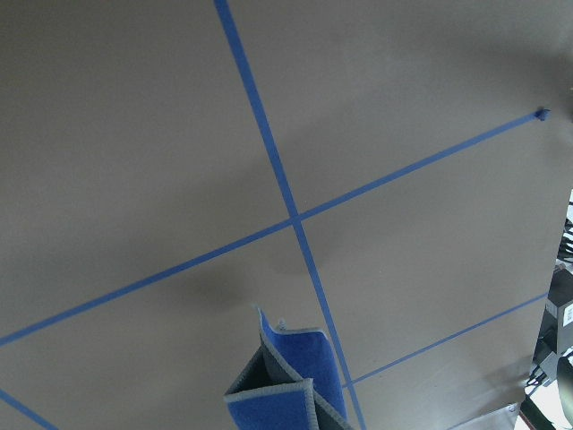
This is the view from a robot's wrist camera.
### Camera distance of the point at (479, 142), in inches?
19.5 inches.

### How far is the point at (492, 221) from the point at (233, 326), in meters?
0.388 meters.

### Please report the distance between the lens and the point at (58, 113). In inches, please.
13.0 inches.

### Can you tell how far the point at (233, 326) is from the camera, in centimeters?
53.9 centimeters.

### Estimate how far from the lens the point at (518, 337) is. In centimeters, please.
82.6 centimeters.

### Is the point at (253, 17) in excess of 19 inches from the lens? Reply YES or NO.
NO.

